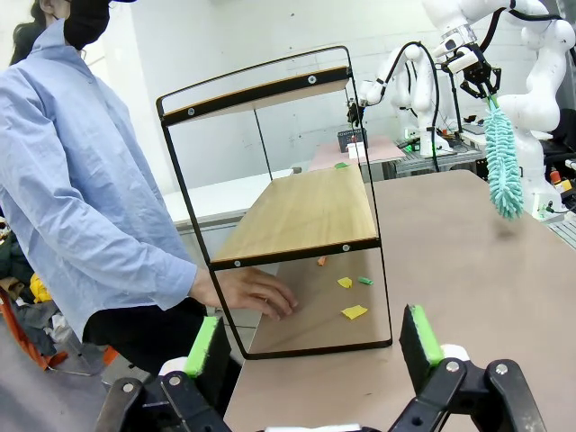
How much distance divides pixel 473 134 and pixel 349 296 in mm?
2096

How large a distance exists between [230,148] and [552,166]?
8.916ft

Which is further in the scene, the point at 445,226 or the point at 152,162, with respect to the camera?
the point at 152,162

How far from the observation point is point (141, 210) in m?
0.576

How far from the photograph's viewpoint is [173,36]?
2.135 m

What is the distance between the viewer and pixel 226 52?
3250 mm

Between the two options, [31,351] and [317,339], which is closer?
[317,339]

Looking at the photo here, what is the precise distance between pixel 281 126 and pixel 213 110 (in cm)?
344.2

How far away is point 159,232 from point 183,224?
77.1 centimetres

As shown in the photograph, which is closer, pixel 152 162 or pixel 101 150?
pixel 101 150

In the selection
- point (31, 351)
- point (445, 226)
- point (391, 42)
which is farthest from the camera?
point (391, 42)

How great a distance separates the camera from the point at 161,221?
623 mm

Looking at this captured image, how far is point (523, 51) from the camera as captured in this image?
2.858 meters

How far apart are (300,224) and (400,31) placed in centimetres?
353.6

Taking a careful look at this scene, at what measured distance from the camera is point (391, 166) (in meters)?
1.979

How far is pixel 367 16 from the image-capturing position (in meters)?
2.987

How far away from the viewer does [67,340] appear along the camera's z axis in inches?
71.59

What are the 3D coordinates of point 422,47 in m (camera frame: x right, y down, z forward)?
(0.802, -1.040, 1.643)

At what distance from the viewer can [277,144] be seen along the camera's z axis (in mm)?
3706

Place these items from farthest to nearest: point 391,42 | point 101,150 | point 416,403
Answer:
point 391,42
point 101,150
point 416,403

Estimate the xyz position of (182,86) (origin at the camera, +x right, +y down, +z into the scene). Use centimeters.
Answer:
(-80.9, -102.3, 225.2)

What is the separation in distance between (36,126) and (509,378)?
0.592m

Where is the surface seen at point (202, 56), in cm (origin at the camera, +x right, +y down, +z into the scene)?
(-78.5, -151.3, 266.1)
